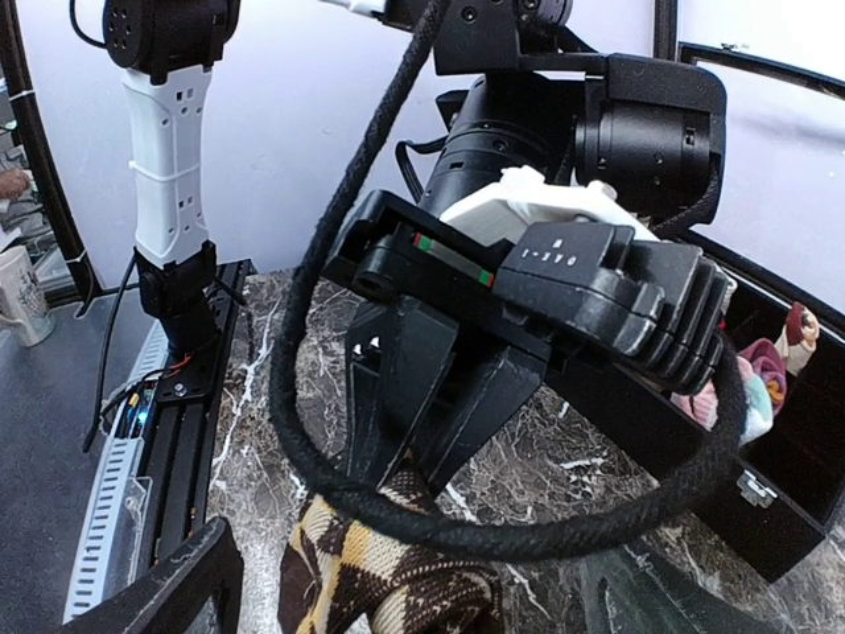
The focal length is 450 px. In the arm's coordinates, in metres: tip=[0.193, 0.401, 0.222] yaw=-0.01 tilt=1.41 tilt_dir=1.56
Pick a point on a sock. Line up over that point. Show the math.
Sock: pixel (384, 587)
Where the gripper would land: (415, 571)
Error right in the picture ≈ -0.008 m
Error up in the picture ≈ -0.003 m
Picture right, in the arm's axes = (cos(yaw), sin(yaw)) = (cos(-0.01), sin(-0.01)) = (1.000, -0.010)
Picture up, in the arm's axes = (-sin(yaw), cos(yaw)) = (0.010, 1.000)
Move = error right · picture right + error up · picture up = -0.008 · (1.000, -0.010) + (-0.003) · (0.010, 1.000) = (-0.008, -0.003) m
Target = tip + move = (0.193, 0.401) + (-0.008, -0.003) = (0.185, 0.398) m
Length of the move = √((-0.008)² + (-0.003)²) = 0.009 m
Lined up before moving (within 0.02 m)? 0.009 < 0.02, so yes
